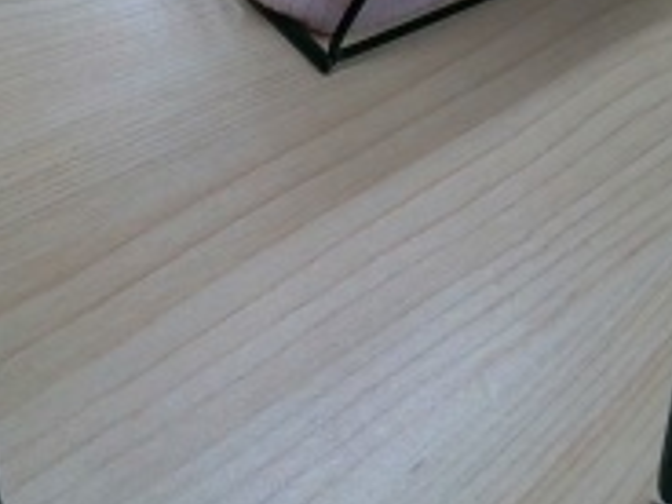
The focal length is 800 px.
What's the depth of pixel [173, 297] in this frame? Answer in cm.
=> 17.9
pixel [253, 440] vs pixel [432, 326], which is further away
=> pixel [432, 326]
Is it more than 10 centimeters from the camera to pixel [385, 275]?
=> yes
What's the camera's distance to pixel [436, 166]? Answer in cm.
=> 21.8
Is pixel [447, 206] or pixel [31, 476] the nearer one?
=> pixel [31, 476]
